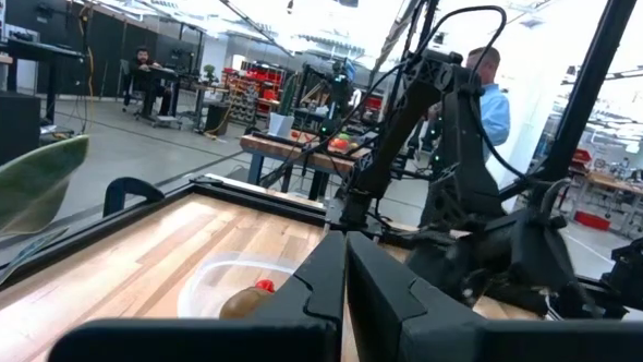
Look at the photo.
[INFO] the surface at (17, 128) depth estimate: 278.7 cm.
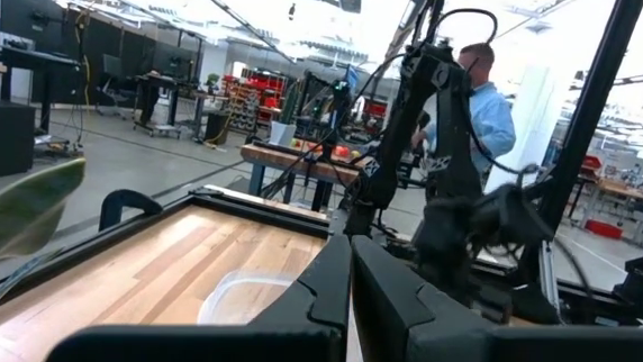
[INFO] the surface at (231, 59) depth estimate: 519.4 cm.
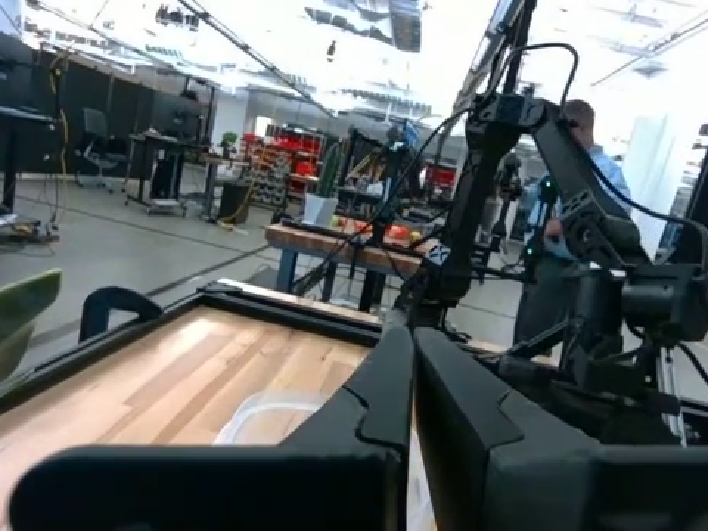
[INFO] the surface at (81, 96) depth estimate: 474.1 cm.
